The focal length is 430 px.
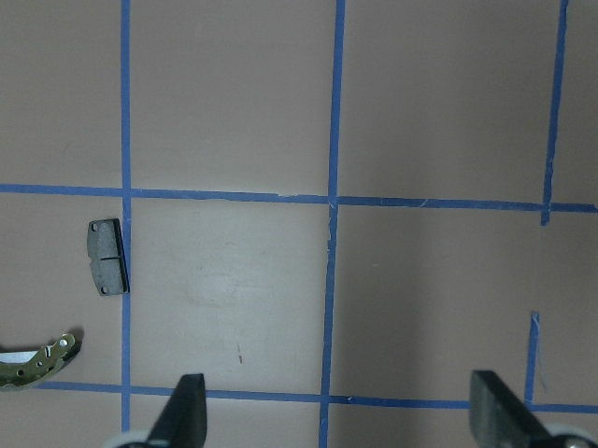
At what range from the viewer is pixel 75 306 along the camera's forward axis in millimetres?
514

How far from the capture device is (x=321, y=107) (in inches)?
19.16

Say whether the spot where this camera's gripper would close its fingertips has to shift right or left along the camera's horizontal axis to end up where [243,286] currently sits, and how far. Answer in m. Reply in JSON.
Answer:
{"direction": "left", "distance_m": 0.082}

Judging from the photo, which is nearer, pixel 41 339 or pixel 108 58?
pixel 108 58

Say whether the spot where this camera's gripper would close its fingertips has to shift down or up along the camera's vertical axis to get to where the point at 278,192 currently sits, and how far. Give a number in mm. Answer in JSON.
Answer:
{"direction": "up", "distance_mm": 94}

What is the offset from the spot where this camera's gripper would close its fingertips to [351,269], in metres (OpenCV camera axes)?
(0.045, -0.005, 0.343)

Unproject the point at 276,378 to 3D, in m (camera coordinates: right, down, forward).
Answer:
(-0.032, 0.186, 0.517)

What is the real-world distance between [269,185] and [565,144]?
33.7 cm

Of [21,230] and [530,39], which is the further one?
[21,230]

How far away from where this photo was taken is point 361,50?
48.0 cm

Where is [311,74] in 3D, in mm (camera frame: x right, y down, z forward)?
(9, -167, 483)

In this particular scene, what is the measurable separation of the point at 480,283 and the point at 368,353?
154 millimetres

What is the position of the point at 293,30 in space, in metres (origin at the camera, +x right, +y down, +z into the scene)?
(-0.010, -0.214, 0.479)

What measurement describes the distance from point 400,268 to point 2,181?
1.559 feet

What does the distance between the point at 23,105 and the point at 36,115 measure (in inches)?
0.72

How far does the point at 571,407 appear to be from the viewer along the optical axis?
0.51m

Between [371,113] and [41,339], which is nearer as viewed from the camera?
[371,113]

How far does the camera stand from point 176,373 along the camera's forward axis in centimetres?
51.9

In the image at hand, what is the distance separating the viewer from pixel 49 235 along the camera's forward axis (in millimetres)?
507

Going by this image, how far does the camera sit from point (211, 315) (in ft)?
1.68

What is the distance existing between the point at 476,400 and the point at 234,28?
18.02 inches

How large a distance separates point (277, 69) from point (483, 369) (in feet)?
1.40

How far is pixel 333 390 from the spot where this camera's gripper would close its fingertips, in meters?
0.38

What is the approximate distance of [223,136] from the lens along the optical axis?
0.49 meters

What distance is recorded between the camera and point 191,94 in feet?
1.60
